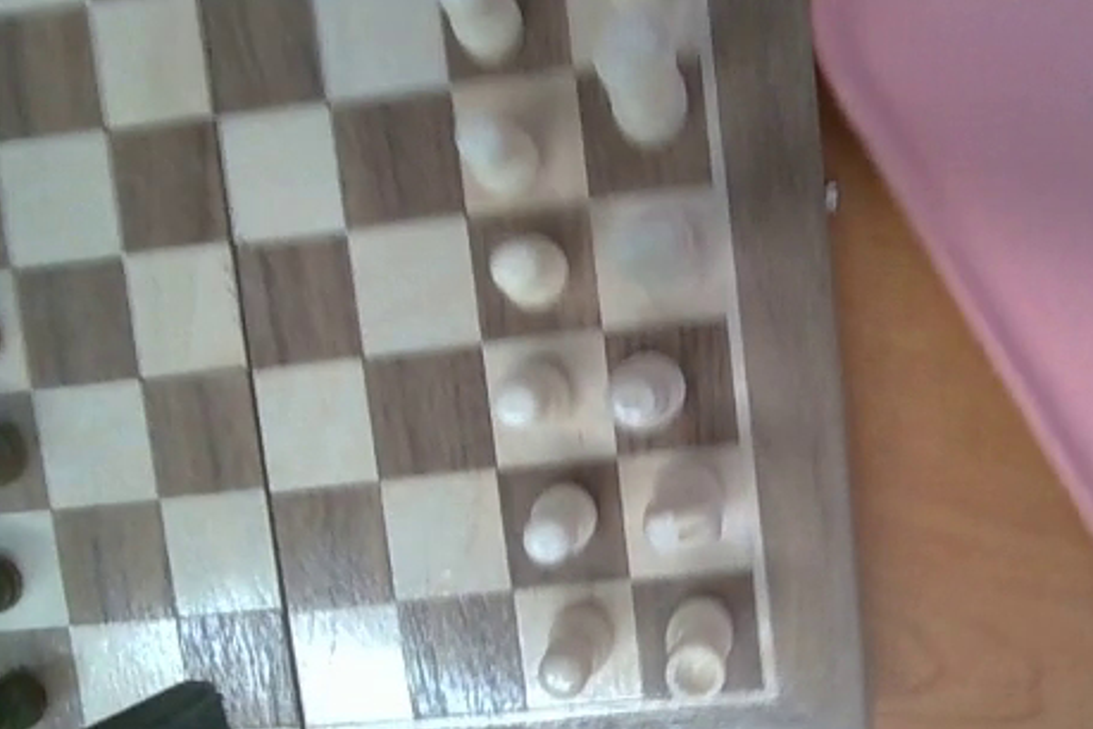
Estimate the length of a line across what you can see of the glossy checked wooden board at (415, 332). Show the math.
True span ≈ 20.7 cm
Edges: (5, 332), (834, 332)
Span in the image = 834 - 5 = 829 px
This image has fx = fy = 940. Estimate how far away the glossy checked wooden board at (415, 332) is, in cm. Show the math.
Distance from the camera = focal length × true span / span in the image = 940 × 20.7 / 829 = 23.5 cm
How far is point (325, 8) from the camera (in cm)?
22.0
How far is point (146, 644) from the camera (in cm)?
23.8
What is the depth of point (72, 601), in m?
0.24
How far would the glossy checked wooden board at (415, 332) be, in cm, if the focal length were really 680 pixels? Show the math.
Distance from the camera = focal length × true span / span in the image = 680 × 20.7 / 829 = 17.0 cm
